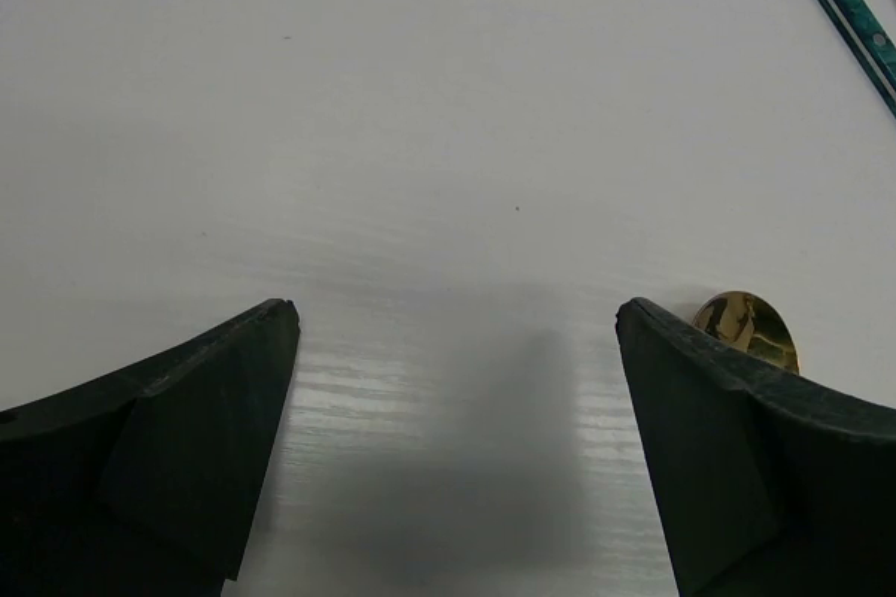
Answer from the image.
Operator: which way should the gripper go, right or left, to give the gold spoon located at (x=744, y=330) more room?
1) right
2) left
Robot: 2
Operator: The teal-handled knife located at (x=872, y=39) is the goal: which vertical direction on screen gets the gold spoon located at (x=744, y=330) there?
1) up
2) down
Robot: 1
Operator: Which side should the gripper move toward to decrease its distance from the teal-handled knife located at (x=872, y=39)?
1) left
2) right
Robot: 2
